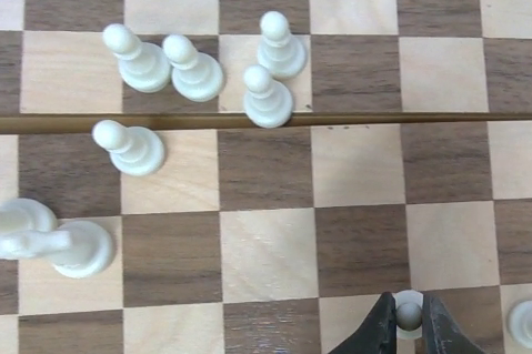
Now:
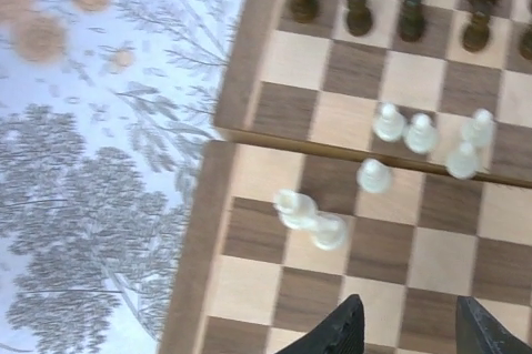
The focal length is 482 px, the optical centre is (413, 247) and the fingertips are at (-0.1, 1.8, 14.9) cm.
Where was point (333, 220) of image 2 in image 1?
[64, 230]
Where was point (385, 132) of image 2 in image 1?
[139, 78]
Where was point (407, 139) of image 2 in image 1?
[174, 82]
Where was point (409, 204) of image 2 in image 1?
[202, 181]
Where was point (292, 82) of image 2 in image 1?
out of view
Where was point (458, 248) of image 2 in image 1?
[289, 230]
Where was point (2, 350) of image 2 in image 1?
out of view
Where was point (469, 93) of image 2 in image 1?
[263, 0]
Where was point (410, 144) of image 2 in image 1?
[181, 90]
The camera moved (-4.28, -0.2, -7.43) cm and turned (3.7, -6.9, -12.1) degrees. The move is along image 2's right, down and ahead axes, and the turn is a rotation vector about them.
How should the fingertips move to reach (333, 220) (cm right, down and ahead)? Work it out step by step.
Same point in image 1: (64, 230)
Lens distortion: small
Without the rotation = (64, 230) rotated by (-3.7, 6.9, 12.1) degrees = (154, 200)
Disparity in x = 154 - 333 = -179 px
Pixels from centre = 154 - 413 = -259 px
Depth = (focal length · move right - pixels from centre · move ahead) / disparity = (482 · (-4.28) - (-259) · (-7.43)) / (-179) = (-2062.96 - 1924.37) / (-179) = -3987.33 / (-179) = 22.3 cm
Right of the camera = (x - centre x) · depth / focal length = (333 - 413) · 22.3 / 482 = -3.7 cm
Down from the camera = (y - centre y) · depth / focal length = (220 - 247) · 22.3 / 482 = -1.2 cm
Offset = (right, down, depth) - fingertips = (-3.7, -1.2, 22.3) - (-0.1, 1.8, 14.9) = (-3.6, -3.0, 7.4) cm
Between the fingers? no
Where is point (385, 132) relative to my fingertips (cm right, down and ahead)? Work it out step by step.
Same point in image 1: (139, 78)
Lens distortion: small
Without the rotation = (139, 78) rotated by (-3.7, 6.9, 12.1) degrees = (250, 76)
Disparity in x = 250 - 385 = -135 px
Pixels from centre = 250 - 413 = -163 px
Depth = (focal length · move right - pixels from centre · move ahead) / disparity = (482 · (-4.28) - (-163) · (-7.43)) / (-135) = (-2062.96 - 1211.09) / (-135) = -3274.05 / (-135) = 24.3 cm
Right of the camera = (x - centre x) · depth / focal length = (385 - 413) · 24.3 / 482 = -1.4 cm
Down from the camera = (y - centre y) · depth / focal length = (132 - 247) · 24.3 / 482 = -5.8 cm
Offset = (right, down, depth) - fingertips = (-1.4, -5.8, 24.3) - (-0.1, 1.8, 14.9) = (-1.3, -7.6, 9.4) cm
Between the fingers? no
